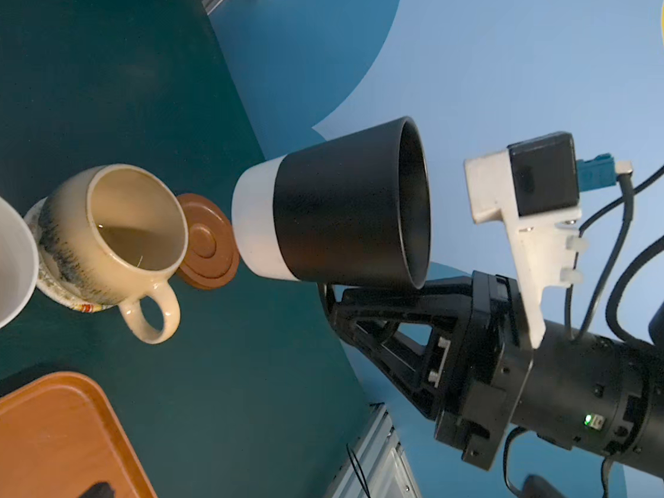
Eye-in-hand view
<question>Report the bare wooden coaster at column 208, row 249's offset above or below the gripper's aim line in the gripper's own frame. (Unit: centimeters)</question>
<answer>The gripper's vertical error to the bare wooden coaster at column 208, row 249, expressed in its own frame, is 10.6 centimeters down.</answer>
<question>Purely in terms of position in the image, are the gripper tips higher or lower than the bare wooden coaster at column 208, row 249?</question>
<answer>In the image, the gripper tips appear lower than the bare wooden coaster at column 208, row 249.</answer>
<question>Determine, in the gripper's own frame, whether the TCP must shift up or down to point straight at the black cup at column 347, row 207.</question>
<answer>In the tool frame, pointing straight at the black cup at column 347, row 207 requires the gripper to move up.</answer>
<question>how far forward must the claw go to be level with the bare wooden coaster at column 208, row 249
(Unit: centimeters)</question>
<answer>Roughly 36.3 centimeters ahead of the tips.</answer>
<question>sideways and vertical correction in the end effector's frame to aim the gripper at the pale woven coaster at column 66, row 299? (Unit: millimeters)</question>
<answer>In the gripper's frame, pointing the fingers straight at the pale woven coaster at column 66, row 299 calls for a shift of 203 millimeters to the left and 82 millimeters down.</answer>
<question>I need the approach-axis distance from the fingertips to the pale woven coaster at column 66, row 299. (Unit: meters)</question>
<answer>0.220 meters or so.</answer>
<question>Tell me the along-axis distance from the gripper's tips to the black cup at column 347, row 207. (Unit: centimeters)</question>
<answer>13.0 centimeters more.</answer>
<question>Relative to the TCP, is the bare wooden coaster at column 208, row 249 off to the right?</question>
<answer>No</answer>
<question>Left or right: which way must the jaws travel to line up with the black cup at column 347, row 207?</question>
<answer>Going by the photo, right.</answer>
